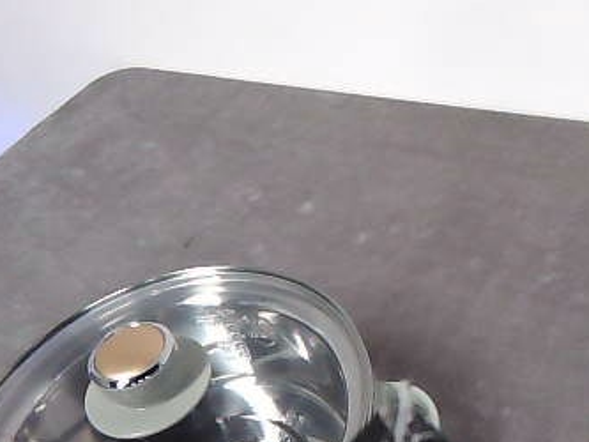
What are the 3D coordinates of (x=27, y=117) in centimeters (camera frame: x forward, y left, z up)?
(135.1, 41.7, 16.1)

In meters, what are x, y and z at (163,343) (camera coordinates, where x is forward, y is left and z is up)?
(0.431, 0.069, -0.065)

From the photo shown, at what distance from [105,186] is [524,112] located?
462 mm

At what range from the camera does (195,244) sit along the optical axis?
0.80 metres

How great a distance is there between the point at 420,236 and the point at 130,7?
1.779ft

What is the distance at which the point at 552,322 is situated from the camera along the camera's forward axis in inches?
24.04

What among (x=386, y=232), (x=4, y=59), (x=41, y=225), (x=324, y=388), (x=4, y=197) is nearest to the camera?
(x=324, y=388)

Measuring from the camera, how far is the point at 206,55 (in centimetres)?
104.5

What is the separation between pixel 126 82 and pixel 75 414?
0.64 meters

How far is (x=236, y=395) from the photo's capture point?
57.0 cm

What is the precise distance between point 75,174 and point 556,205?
53.6cm

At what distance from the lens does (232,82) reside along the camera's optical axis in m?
1.03

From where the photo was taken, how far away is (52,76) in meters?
1.25

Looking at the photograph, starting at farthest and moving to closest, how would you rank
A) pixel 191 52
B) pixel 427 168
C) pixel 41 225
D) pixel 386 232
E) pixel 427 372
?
pixel 191 52
pixel 41 225
pixel 427 168
pixel 386 232
pixel 427 372

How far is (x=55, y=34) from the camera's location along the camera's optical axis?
1.17 m

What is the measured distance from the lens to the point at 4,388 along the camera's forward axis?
509 mm

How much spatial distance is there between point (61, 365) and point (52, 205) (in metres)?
0.41

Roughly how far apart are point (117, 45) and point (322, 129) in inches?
14.40

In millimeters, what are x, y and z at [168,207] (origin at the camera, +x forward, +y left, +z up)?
(854, 128, 13)

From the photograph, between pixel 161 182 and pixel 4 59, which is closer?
pixel 161 182

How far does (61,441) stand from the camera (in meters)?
0.53
